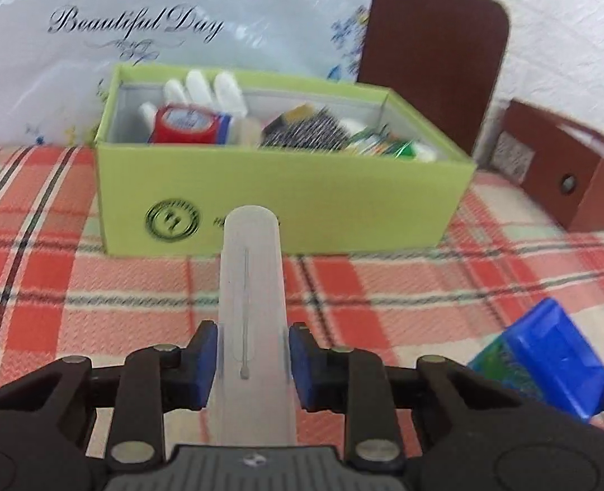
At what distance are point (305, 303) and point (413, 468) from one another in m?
0.217

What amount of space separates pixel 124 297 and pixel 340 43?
1.111 ft

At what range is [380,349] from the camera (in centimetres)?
26.0

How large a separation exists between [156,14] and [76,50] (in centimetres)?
8.8

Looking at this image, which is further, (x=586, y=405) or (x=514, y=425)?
(x=586, y=405)

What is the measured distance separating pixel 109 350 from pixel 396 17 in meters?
0.429

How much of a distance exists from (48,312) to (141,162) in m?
0.108

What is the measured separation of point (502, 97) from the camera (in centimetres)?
54.0

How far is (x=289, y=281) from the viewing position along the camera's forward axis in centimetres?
28.9

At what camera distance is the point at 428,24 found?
420 mm

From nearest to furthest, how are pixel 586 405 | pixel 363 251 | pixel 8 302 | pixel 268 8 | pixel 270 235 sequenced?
pixel 586 405 → pixel 270 235 → pixel 8 302 → pixel 363 251 → pixel 268 8

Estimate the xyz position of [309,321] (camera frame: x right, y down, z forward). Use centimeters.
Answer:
(0.5, 4.9, 26.5)

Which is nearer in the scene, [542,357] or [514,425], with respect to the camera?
[514,425]

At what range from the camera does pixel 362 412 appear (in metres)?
0.075

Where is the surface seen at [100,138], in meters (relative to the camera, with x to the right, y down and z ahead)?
(-0.115, -0.062, 0.214)

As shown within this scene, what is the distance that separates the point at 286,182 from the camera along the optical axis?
0.267 meters

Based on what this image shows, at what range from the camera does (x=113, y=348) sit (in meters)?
0.211

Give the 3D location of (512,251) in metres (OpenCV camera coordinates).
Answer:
(0.222, 0.008, 0.397)

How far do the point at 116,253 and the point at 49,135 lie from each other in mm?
221

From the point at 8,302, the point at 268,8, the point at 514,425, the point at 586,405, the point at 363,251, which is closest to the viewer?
the point at 514,425

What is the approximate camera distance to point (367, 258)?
33.4 centimetres

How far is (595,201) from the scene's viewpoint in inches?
17.48

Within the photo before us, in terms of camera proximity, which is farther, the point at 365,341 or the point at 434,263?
the point at 434,263
